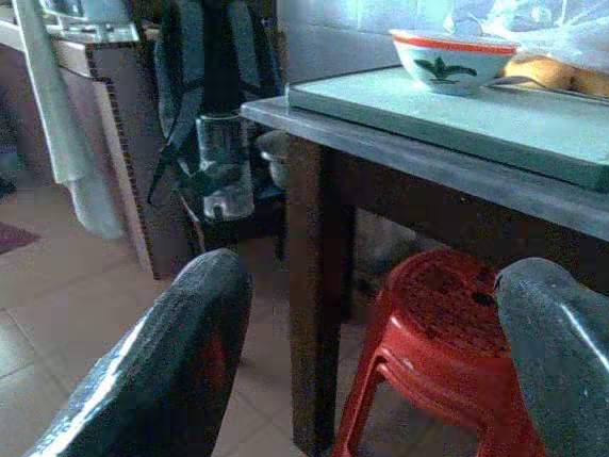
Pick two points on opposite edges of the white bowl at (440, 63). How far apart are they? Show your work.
Actual span ≈ 12.2 cm
Endpoints: (399, 58), (504, 71)
Span in pixels = √((504 - 399)² + (71 - 58)²) = 106 px
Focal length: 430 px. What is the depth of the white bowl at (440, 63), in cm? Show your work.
Distance from the camera = focal length × actual span / span in pixels = 430 × 12.2 / 106 = 49.5 cm
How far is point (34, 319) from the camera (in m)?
1.131
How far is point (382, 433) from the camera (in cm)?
91.4
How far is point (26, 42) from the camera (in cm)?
104.6
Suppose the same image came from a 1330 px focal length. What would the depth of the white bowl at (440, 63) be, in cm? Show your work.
Distance from the camera = focal length × actual span / span in pixels = 1330 × 12.2 / 106 = 153.1 cm
